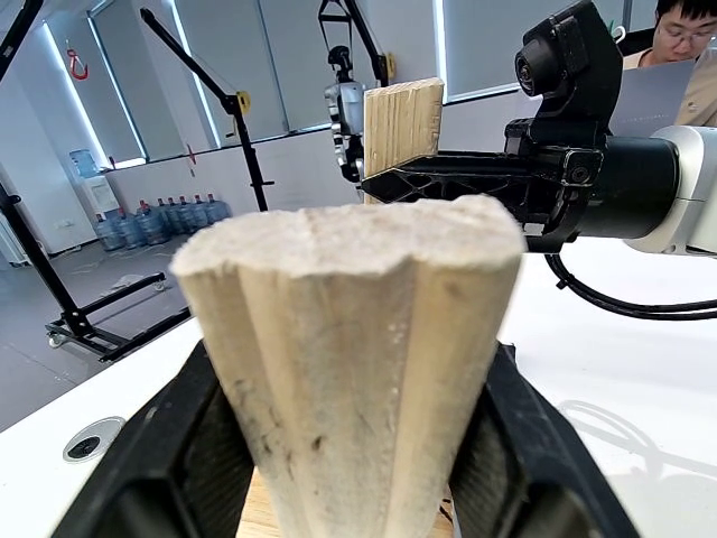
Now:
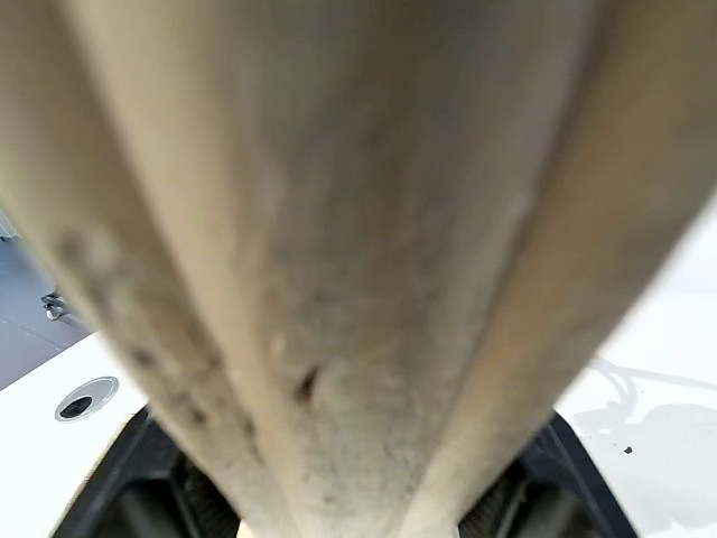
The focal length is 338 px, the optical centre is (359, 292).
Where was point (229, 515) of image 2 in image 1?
on the gripper
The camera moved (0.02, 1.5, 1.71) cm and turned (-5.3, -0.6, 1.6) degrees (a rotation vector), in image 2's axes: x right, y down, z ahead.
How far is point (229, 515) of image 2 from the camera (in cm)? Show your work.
In image 1: it moves with the camera, so can't triangulate
Estimated depth ≈ 6.2 cm
